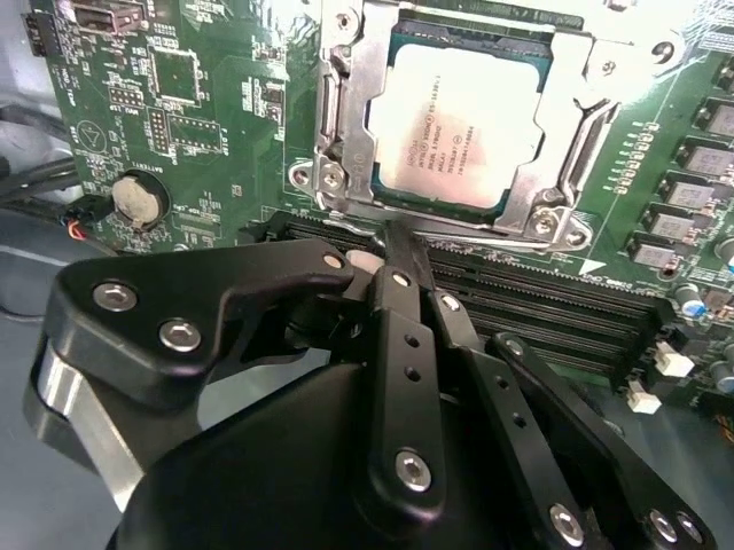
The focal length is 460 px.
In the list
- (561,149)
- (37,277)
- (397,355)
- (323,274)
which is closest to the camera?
(397,355)

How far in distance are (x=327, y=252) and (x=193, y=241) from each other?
0.097m

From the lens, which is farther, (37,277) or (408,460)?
(37,277)

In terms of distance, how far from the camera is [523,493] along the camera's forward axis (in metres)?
0.069

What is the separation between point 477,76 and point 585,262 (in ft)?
0.242

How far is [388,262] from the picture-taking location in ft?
0.431

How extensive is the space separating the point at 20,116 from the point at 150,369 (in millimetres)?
191

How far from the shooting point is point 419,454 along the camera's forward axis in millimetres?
67

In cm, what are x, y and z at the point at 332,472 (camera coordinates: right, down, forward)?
(-0.5, 3.0, 6.6)

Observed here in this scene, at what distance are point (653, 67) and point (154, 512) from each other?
14.3 centimetres

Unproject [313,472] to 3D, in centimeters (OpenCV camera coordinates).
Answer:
(-0.7, 2.9, 6.5)

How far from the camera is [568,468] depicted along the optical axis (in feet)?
0.326

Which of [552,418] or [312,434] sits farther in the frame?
[552,418]

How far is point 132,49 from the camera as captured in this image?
149 mm

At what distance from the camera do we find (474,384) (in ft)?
0.308

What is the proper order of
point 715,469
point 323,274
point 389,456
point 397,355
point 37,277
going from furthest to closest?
point 37,277
point 715,469
point 323,274
point 397,355
point 389,456

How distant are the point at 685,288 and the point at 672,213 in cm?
3.2

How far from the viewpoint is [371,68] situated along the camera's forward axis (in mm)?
128

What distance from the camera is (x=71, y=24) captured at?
14.9 centimetres

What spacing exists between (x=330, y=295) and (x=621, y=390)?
0.407 feet

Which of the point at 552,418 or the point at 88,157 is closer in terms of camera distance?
the point at 552,418

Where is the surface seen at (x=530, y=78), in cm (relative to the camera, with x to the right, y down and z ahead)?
(4.4, -5.1, 11.9)

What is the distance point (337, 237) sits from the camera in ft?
0.550
